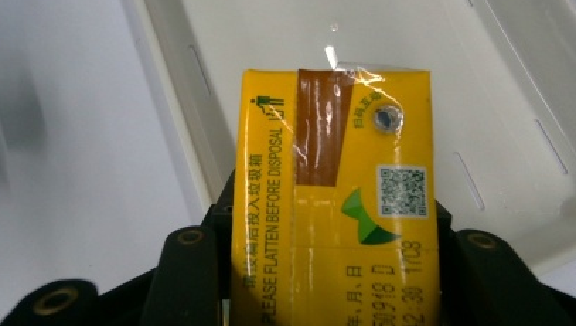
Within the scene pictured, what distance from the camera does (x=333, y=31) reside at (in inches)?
7.58

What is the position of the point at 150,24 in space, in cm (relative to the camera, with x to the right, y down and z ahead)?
(-8.5, -8.5, 18.9)

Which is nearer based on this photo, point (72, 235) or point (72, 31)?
point (72, 235)

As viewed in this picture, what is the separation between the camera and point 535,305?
0.050 metres

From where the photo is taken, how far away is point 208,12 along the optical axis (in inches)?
7.57

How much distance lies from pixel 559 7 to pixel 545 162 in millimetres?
82

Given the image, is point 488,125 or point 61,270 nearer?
point 61,270

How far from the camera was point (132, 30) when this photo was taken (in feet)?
0.618

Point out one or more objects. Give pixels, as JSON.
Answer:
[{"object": "carton", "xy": [334, 199]}]

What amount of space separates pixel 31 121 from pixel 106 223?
3.02 inches

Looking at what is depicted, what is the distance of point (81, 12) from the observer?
191 mm

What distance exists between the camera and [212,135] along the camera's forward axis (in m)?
0.175

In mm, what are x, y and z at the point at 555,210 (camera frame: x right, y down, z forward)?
(149, 26, 171)

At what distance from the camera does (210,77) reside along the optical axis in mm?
183

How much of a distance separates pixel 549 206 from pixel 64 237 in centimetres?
26.6

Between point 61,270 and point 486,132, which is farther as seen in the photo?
point 486,132

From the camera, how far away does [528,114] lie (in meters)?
0.183

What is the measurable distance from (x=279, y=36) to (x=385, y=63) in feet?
0.221
